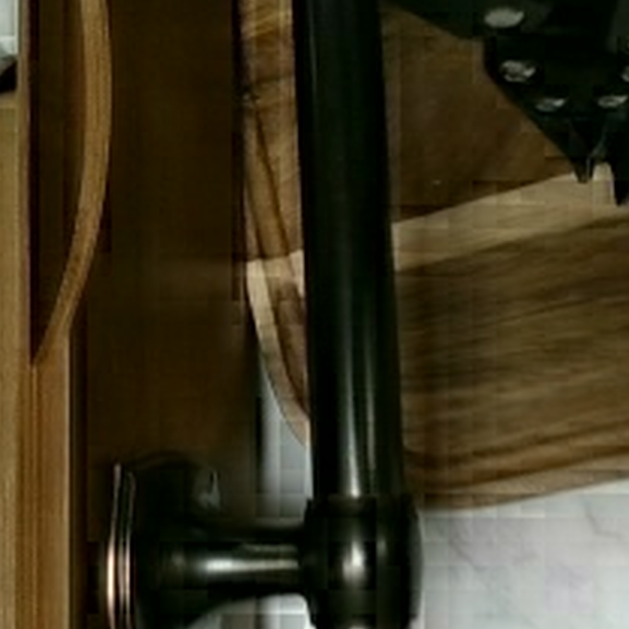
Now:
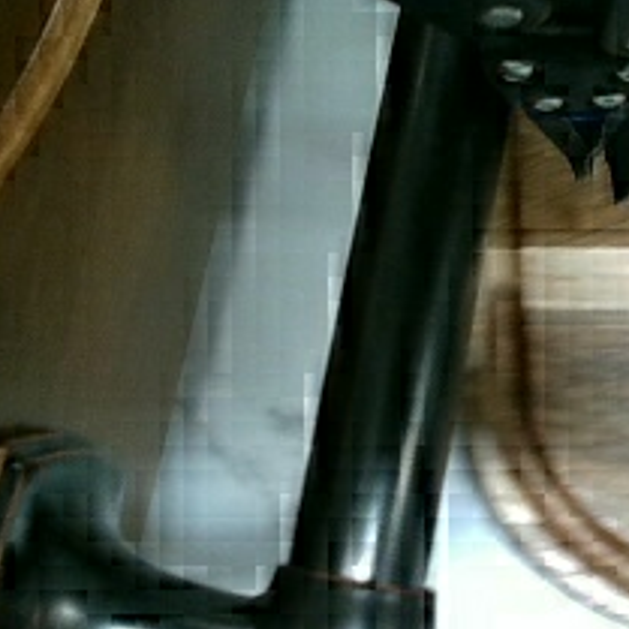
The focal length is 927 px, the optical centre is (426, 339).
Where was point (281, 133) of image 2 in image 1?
hidden
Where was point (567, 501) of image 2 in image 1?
hidden
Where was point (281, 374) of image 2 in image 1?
hidden
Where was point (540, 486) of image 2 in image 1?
hidden
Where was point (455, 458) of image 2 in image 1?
[280, 415]
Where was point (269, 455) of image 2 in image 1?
hidden
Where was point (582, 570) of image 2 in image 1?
hidden
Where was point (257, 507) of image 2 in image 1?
hidden
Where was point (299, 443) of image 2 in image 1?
hidden
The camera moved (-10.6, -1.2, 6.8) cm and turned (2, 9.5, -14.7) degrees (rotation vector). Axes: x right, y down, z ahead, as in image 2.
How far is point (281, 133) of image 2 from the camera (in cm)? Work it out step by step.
In image 1: hidden, so can't triangulate
Depth by eye ~ 23.7 cm
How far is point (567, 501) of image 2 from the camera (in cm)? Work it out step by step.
In image 1: hidden, so can't triangulate
Depth by eye ~ 20.3 cm
